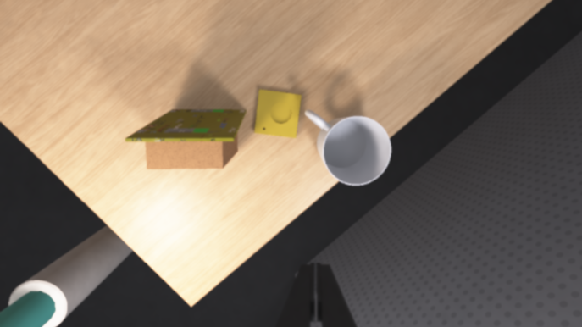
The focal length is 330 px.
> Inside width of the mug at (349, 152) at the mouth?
0.096 m
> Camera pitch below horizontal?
80°
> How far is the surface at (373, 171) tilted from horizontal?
87°
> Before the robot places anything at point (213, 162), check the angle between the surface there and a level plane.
0°
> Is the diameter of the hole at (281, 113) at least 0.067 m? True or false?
false
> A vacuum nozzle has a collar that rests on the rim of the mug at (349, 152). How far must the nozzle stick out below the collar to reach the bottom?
0.105 m
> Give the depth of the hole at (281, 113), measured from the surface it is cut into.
0.005 m
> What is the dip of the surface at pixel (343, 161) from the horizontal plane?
0°
